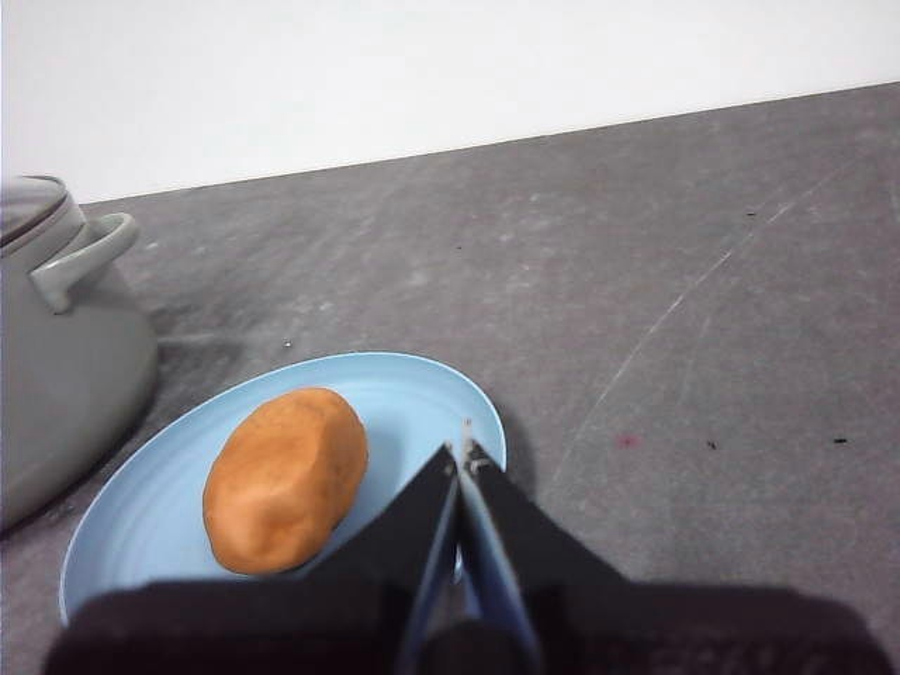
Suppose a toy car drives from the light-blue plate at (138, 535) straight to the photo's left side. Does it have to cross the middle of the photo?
no
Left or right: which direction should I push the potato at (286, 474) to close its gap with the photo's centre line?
right
